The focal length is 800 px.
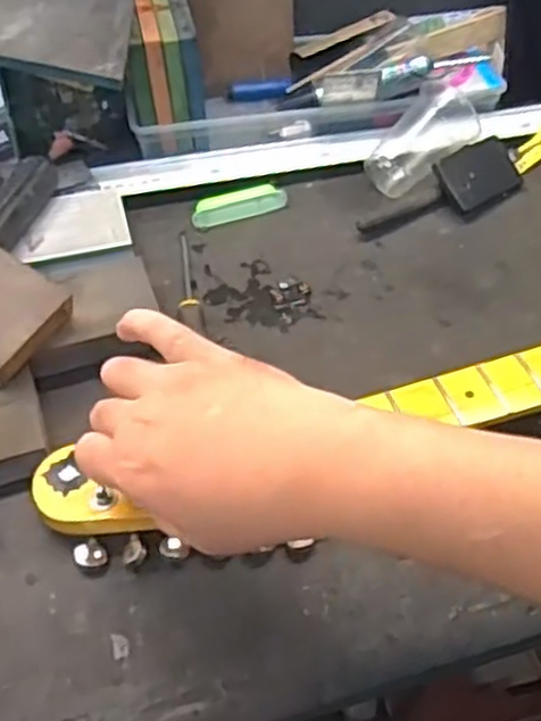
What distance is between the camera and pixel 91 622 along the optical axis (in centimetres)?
45.8

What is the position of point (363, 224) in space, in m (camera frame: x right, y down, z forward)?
(0.077, -0.112, 0.655)

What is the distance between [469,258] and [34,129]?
1.307ft

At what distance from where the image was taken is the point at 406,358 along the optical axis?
1.888ft

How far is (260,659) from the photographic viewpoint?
1.458ft

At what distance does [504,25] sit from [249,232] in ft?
1.051

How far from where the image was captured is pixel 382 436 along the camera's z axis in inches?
14.01

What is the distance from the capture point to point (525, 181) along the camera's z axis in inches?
27.64

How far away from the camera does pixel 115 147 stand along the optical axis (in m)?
0.734

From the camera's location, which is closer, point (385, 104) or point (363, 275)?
point (363, 275)

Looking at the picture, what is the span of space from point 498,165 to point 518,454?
0.422 metres

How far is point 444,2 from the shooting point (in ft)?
2.526

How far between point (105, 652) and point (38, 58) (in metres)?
0.413

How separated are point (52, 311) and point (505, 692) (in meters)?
0.564

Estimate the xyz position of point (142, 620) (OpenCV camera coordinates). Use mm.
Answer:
(-69, 143, 459)

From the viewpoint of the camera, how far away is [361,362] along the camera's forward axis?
574 mm

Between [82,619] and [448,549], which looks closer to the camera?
[448,549]

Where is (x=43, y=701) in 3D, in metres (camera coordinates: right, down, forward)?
(-0.115, 0.175, 0.436)

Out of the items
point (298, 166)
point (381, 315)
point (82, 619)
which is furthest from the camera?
point (298, 166)

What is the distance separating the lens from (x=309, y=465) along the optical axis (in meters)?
0.360

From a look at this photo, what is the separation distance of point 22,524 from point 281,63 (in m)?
0.498

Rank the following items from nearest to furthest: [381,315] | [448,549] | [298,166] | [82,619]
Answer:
[448,549] → [82,619] → [381,315] → [298,166]
